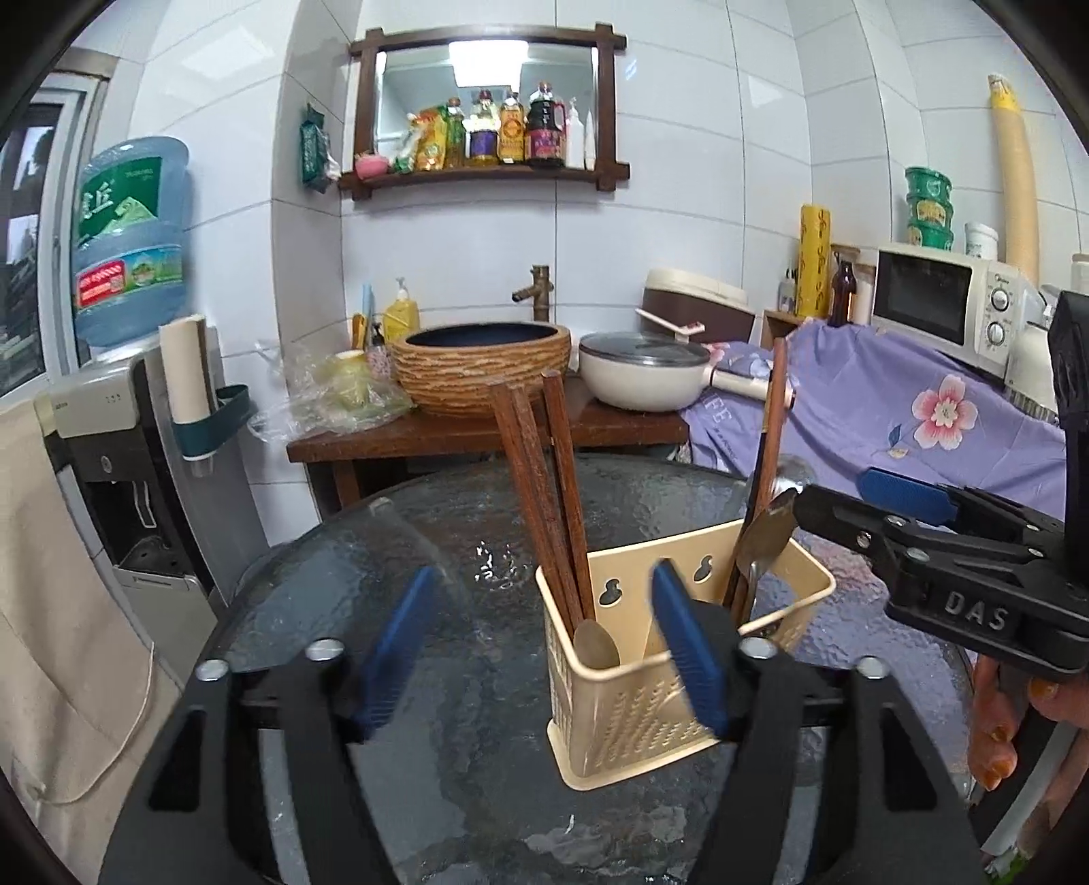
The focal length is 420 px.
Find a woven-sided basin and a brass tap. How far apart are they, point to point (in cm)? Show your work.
Woven-sided basin: pixel (482, 364), depth: about 72.8 cm
Brass tap: pixel (533, 288), depth: about 98.5 cm
Difference in the image plane: about 26.8 cm
Depth difference = 98.5 - 72.8 = 25.7 cm
Straight-line distance = sqrt(difference in the image plane^2 + depth difference^2) = sqrt(26.8^2 + 25.7^2) = 37.1 cm
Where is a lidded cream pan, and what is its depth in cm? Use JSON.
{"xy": [642, 370], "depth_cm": 75.2}
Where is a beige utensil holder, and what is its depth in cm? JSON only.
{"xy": [632, 707], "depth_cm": 16.2}
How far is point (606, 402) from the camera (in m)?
0.847
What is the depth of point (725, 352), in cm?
87.4
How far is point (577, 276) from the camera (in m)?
1.085
